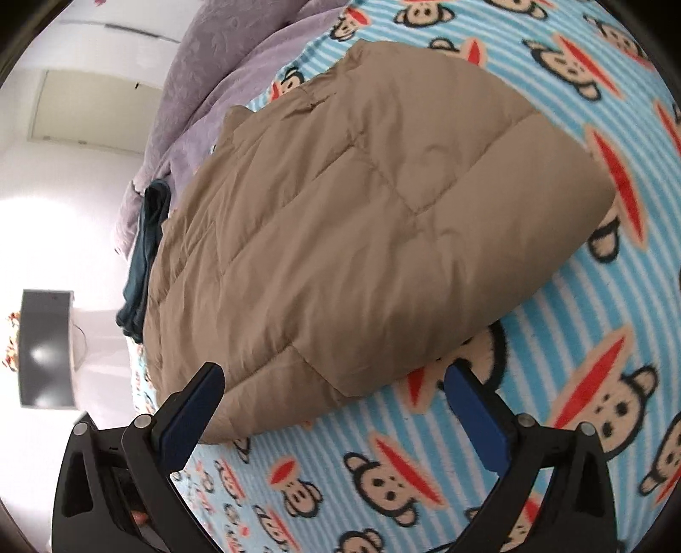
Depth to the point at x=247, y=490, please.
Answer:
about 260 millimetres
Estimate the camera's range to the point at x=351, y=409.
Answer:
about 178 millimetres
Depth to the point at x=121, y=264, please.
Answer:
about 1413 millimetres
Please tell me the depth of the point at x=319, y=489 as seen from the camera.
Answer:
about 191 millimetres
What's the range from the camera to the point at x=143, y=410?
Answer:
about 567 millimetres
